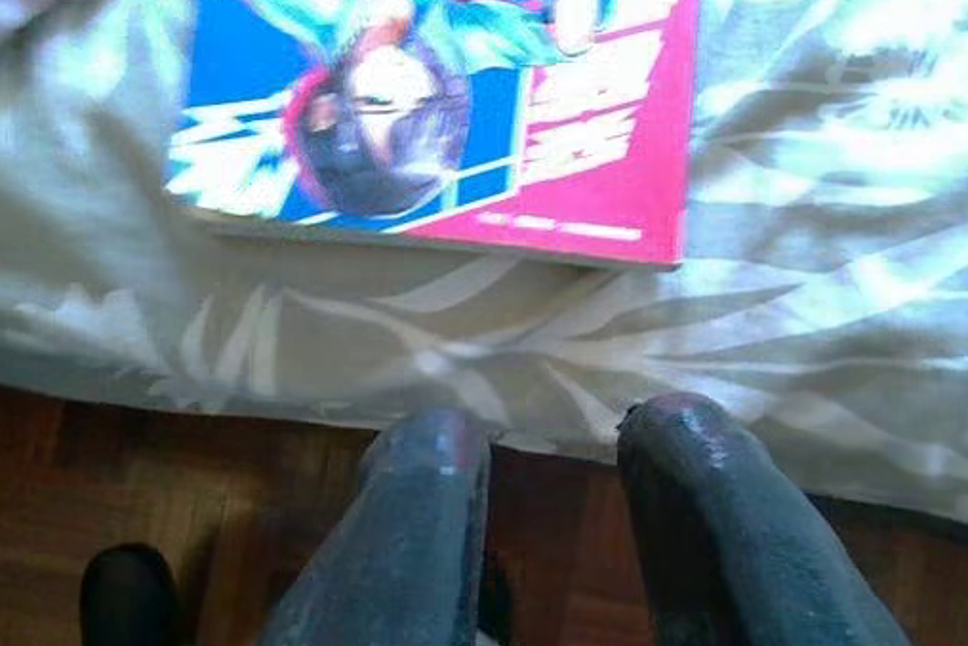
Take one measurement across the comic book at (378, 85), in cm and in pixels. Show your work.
True size ≈ 17.1 cm
Opposite edges: (191, 74), (690, 105)
Size in the image = √((690 − 191)² + (105 − 74)²) = 500 px
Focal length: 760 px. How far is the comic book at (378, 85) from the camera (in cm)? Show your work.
Depth = focal length × true size / size in the image = 760 × 17.1 / 500 = 26.0 cm
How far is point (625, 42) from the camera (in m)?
0.27
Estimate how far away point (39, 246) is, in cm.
27.9
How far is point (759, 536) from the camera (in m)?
0.07
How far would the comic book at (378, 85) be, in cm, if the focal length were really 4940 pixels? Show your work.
Depth = focal length × true size / size in the image = 4940 × 17.1 / 500 = 168.9 cm
